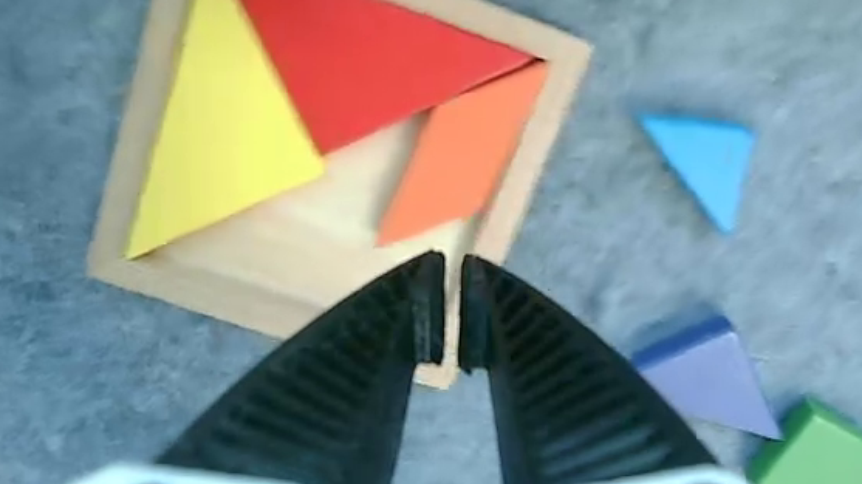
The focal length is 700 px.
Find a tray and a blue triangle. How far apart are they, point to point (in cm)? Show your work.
Tray: at (310, 235), depth ≈ 22.4 cm
Blue triangle: at (701, 161), depth ≈ 20.7 cm
Offset across the image ≈ 12.3 cm
Depth offset = 22.4 - 20.7 = 1.7 cm
Distance = sqrt(offset across the image^2 + depth offset^2) = sqrt(12.3^2 + 1.7^2) = 12.4 cm
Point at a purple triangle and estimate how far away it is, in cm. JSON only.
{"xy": [706, 373], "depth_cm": 22.7}
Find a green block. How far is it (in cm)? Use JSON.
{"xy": [820, 460], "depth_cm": 23.3}
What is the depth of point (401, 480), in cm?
24.6
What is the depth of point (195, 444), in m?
0.079
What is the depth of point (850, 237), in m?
0.222
